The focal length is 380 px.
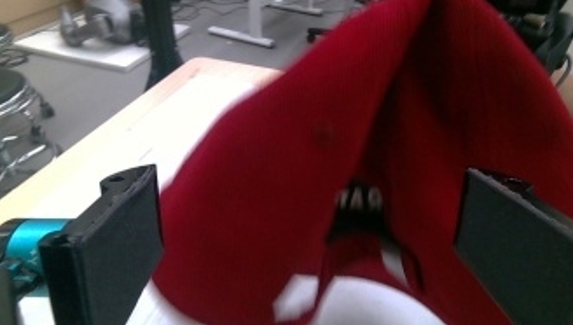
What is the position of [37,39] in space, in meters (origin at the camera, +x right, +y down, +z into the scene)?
(-1.621, -0.802, 2.396)

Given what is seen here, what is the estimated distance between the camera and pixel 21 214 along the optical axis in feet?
1.41

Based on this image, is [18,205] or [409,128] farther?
[18,205]

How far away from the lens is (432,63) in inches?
6.14

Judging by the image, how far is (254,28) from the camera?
2.42 m

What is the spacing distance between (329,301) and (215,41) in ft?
7.82

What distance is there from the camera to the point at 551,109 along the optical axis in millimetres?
147

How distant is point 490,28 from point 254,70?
2.060ft

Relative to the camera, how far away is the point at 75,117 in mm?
1722

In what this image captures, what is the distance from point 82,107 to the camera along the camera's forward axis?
5.894 ft

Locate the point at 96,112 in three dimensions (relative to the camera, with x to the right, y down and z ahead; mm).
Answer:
(-902, -237, 1765)

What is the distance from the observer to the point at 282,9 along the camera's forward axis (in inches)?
119.01

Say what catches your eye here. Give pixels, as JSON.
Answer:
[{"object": "cap", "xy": [355, 159]}]

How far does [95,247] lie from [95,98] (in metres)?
2.05

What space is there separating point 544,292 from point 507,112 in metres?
0.10

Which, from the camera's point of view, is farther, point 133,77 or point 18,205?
point 133,77

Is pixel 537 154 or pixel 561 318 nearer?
pixel 561 318

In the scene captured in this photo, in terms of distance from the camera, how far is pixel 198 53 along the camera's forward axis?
7.627 ft
